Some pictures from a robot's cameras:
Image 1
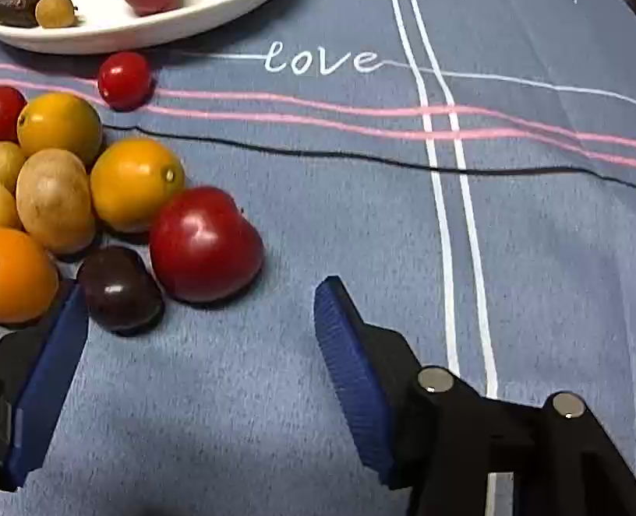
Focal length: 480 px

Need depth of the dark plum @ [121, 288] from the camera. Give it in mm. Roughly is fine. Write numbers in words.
one hundred forty-eight millimetres

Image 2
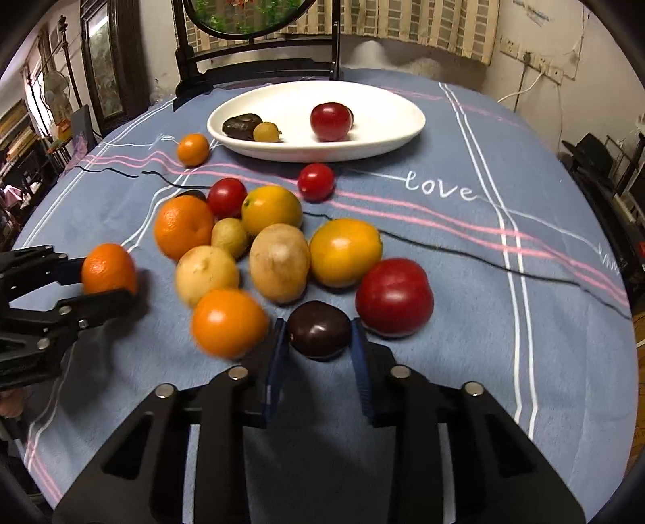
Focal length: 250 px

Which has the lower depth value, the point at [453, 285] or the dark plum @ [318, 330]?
the dark plum @ [318, 330]

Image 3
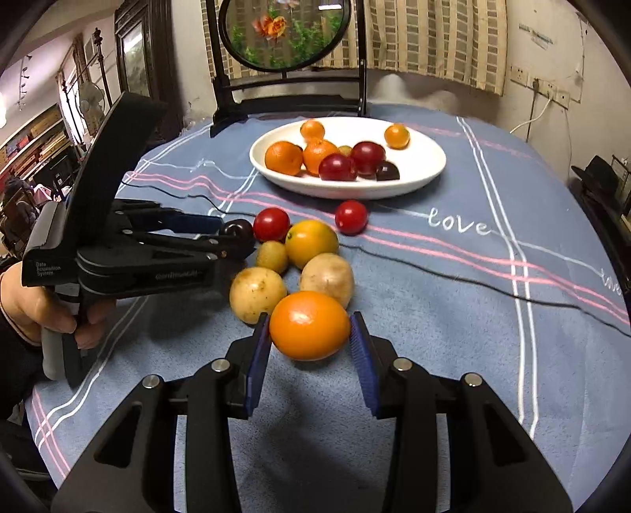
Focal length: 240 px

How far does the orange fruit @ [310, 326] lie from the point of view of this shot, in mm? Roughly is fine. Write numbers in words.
one hundred one millimetres

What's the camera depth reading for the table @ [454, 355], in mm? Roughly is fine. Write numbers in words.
one hundred twenty-six millimetres

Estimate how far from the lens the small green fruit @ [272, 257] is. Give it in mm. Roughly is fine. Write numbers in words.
one hundred seventy-five millimetres

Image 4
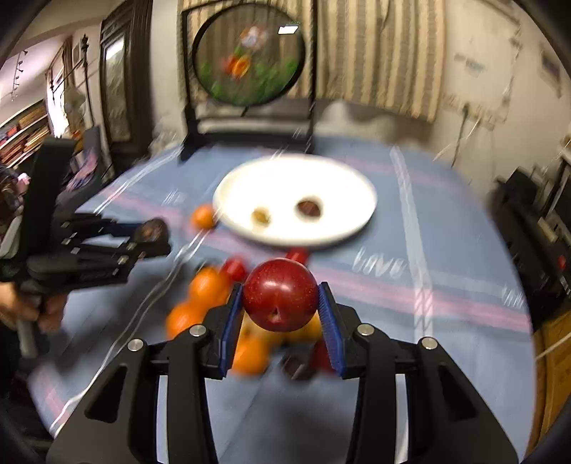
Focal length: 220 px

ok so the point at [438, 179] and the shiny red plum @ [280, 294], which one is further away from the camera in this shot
the point at [438, 179]

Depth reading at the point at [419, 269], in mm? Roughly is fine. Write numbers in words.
two hundred forty-six millimetres

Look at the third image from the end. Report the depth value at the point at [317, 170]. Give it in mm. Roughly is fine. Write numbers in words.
one hundred seventy-nine millimetres

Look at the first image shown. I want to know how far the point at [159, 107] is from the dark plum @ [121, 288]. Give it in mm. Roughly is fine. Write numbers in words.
one hundred twenty millimetres

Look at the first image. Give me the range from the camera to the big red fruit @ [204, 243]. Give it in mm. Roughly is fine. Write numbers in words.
one hundred fifty millimetres

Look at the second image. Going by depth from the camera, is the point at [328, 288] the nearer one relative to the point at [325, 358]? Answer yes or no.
no

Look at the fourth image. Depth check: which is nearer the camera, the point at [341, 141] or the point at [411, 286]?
the point at [411, 286]

